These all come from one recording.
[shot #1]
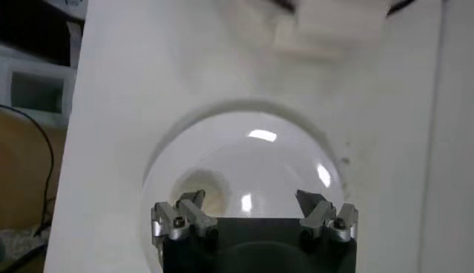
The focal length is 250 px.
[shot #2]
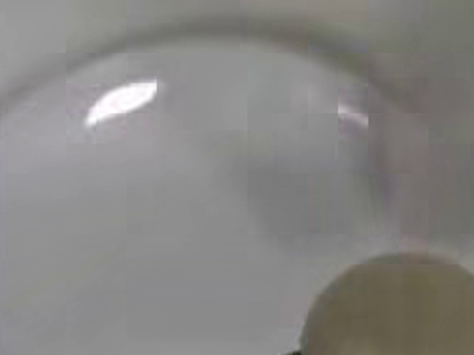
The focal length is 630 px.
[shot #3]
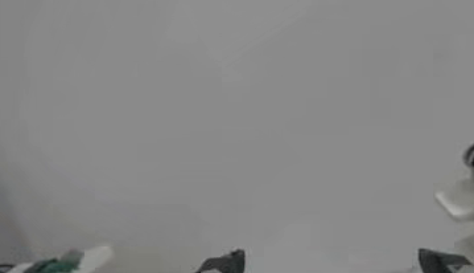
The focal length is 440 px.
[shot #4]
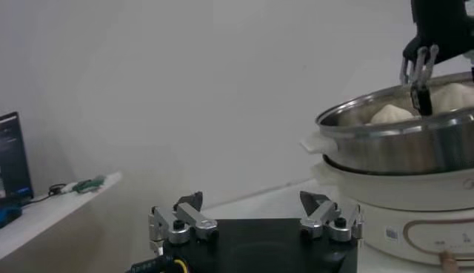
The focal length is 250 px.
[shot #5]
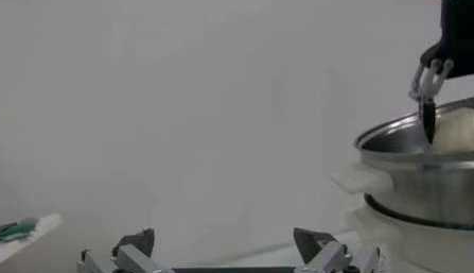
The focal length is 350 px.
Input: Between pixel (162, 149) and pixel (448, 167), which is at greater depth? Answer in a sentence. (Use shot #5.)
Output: As for pixel (162, 149) and pixel (448, 167), the farther away is pixel (162, 149).
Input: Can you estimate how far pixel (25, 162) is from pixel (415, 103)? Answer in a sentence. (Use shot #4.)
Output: The distance of pixel (415, 103) from pixel (25, 162) is about 933 mm.
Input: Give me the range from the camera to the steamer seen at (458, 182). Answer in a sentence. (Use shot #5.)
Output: The camera is separated from the steamer seen at (458, 182) by 323 mm.
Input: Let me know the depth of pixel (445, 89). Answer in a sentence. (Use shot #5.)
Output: The distance between the lens and pixel (445, 89) is 698 mm.
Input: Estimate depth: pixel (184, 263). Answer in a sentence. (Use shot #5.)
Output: Pixel (184, 263) has a depth from the camera of 755 mm.
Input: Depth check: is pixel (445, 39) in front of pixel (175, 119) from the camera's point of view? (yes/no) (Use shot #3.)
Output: yes
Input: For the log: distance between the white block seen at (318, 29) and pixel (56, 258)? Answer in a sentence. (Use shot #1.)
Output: The real-world distance between the white block seen at (318, 29) and pixel (56, 258) is approximately 482 mm.
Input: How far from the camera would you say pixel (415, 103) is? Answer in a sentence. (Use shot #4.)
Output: The distance from the camera to pixel (415, 103) comes out to 343 mm.
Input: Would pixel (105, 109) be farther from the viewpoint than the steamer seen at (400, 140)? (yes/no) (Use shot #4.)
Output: yes
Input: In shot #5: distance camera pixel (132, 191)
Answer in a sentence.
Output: As far as I can tell, pixel (132, 191) is 736 mm from the camera.
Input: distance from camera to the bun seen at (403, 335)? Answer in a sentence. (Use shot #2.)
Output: The camera is separated from the bun seen at (403, 335) by 211 mm.
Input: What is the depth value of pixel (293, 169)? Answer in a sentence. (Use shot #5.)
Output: The camera is separated from pixel (293, 169) by 725 mm.
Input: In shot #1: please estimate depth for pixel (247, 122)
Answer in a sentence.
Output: Pixel (247, 122) is at a depth of 375 mm.
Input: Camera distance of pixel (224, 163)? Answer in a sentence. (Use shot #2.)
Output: From where the picture was taken, pixel (224, 163) is about 339 mm away.
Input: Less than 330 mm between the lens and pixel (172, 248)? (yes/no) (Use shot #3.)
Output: no
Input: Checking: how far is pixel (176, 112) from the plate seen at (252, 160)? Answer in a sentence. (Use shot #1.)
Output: Measured in 3D, the distance from pixel (176, 112) to the plate seen at (252, 160) is 142 mm.
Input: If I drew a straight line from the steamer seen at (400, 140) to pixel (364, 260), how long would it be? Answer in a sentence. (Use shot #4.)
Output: The direct distance between the steamer seen at (400, 140) and pixel (364, 260) works out to 201 mm.
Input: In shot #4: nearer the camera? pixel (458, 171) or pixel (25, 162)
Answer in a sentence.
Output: In the comparison between pixel (458, 171) and pixel (25, 162), the closer to the camera is pixel (458, 171).
